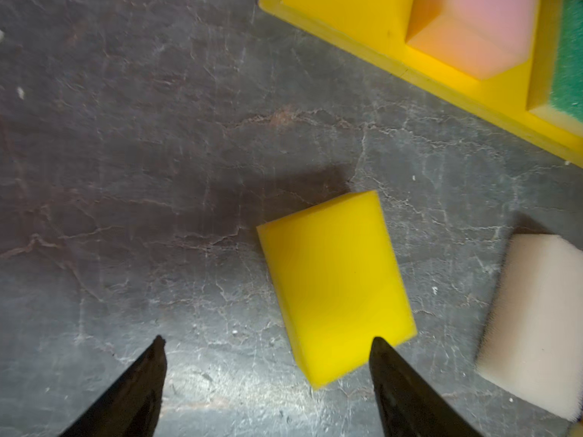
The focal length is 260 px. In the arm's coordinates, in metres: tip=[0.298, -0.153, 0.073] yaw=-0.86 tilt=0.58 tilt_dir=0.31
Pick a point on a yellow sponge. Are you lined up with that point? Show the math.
Yellow sponge: at (334, 284)
Spot straight below the gripper: (239, 302)
Gap right in the picture ≈ 0.048 m
Gap up in the picture ≈ 0.013 m
Picture right, in the arm's axes = (cos(yaw), sin(yaw)) = (cos(-0.86), sin(-0.86)) = (0.652, -0.758)
Picture up, in the arm's axes = (-sin(yaw), cos(yaw)) = (0.758, 0.652)
Move = gap right × picture right + gap up × picture up = 0.048 × (0.652, -0.758) + 0.013 × (0.758, 0.652) = (0.041, -0.028) m
Target = tip + move = (0.298, -0.153) + (0.041, -0.028) = (0.339, -0.181) m
Distance to move = √(0.041² + (-0.028)²) = 0.050 m
Lined up (within 0.02 m)? 0.050 ≥ 0.02, so no
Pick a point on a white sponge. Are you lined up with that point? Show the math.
White sponge: at (542, 324)
Spot straight below the gripper: (239, 302)
Gap right in the picture ≈ 0.212 m
Gap up in the picture ≈ -0.023 m
Picture right, in the arm's axes = (cos(yaw), sin(yaw)) = (cos(-0.86), sin(-0.86)) = (0.652, -0.758)
Picture up, in the arm's axes = (-sin(yaw), cos(yaw)) = (0.758, 0.652)
Move = gap right × picture right + gap up × picture up = 0.212 × (0.652, -0.758) + (-0.023) × (0.758, 0.652) = (0.121, -0.176) m
Target = tip + move = (0.298, -0.153) + (0.121, -0.176) = (0.419, -0.329) m
Distance to move = √(0.121² + (-0.176)²) = 0.214 m
Lined up (within 0.02 m)? 0.214 ≥ 0.02, so no
